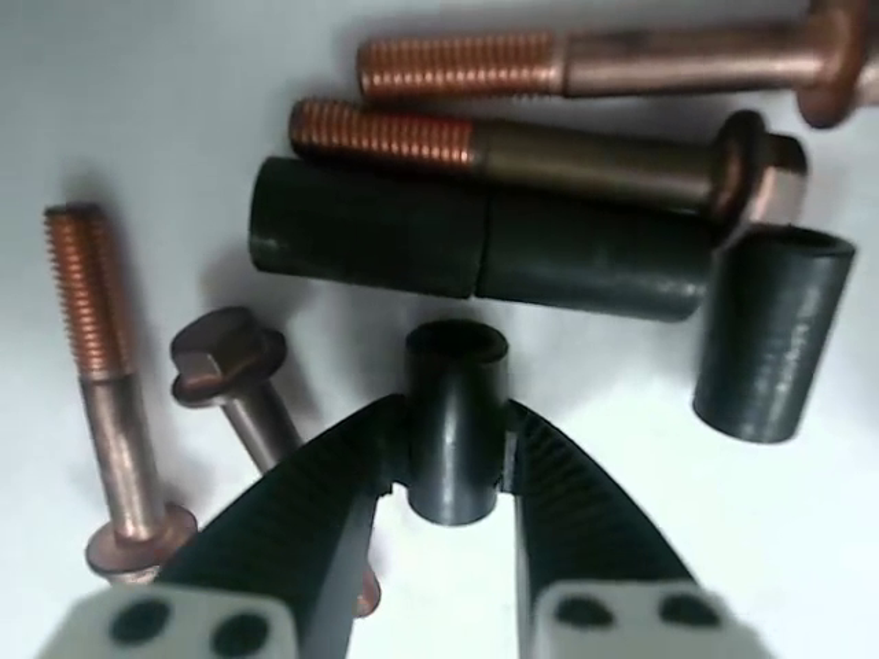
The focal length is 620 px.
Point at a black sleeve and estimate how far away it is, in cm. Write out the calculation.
Location: (453, 391)
Endpoints: (454, 526), (456, 319)
Size in the image = √((456 − 454)² + (526 − 319)²) = 207 px
True size ≈ 3.8 cm
Depth = focal length × true size / size in the image = 620 × 3.8 / 207 = 11.4 cm
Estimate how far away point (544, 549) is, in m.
0.09
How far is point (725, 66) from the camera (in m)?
0.09
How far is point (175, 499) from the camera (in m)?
0.13
